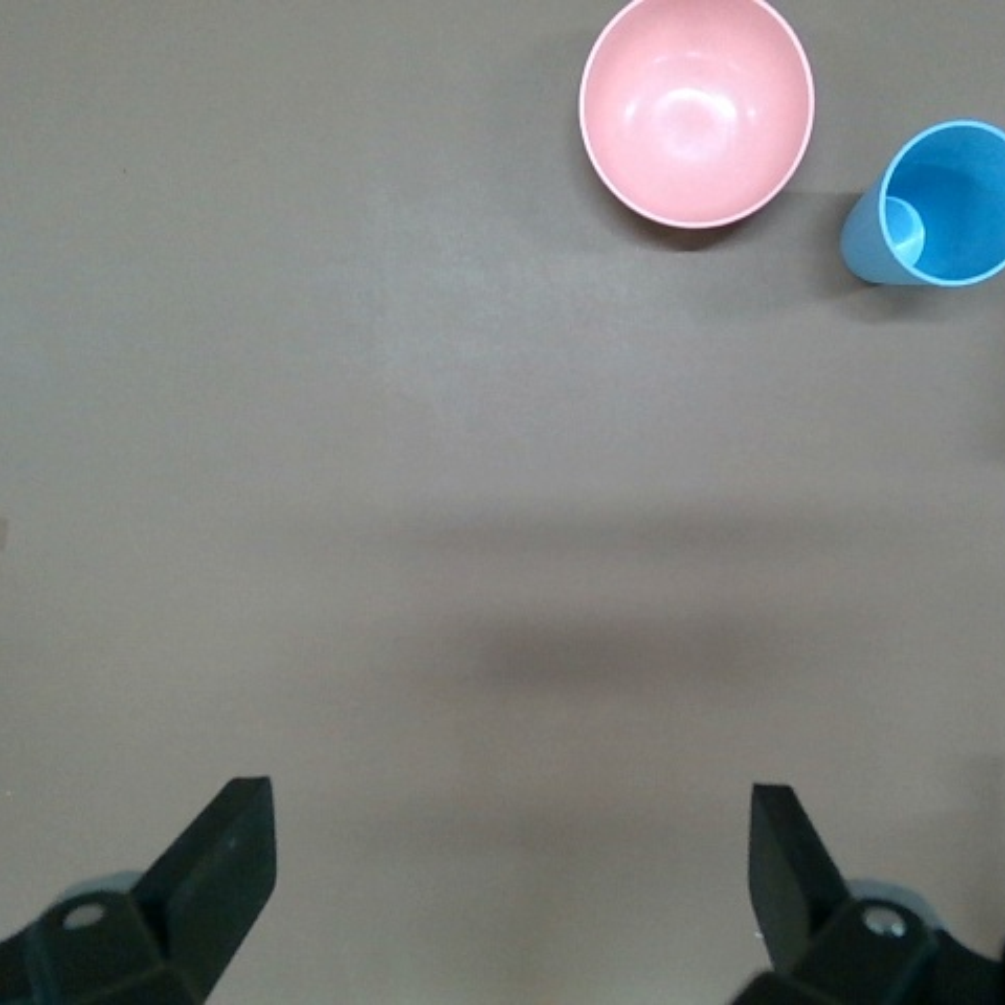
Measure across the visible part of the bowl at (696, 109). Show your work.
True size ~ 13.4 cm
Edge pixels: (581, 114), (813, 114)
Size in pixels = 813 - 581 = 232 px
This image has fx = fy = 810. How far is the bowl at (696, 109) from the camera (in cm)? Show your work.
Depth = focal length * true size / size in pixels = 810 * 13.4 / 232 = 46.8 cm
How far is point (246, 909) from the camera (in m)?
0.137
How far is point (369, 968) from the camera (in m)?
0.602
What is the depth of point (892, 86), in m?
0.509
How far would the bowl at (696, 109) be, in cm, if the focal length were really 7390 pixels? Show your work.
Depth = focal length * true size / size in pixels = 7390 * 13.4 / 232 = 426.8 cm
